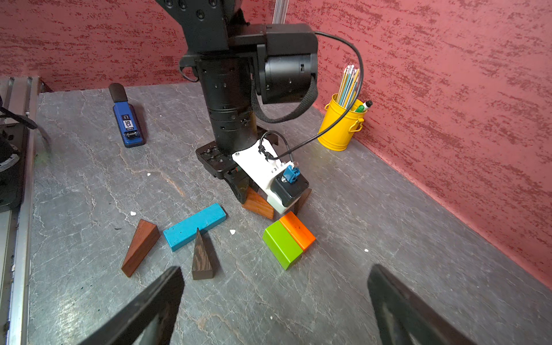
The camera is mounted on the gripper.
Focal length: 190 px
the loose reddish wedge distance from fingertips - 23.8 centimetres
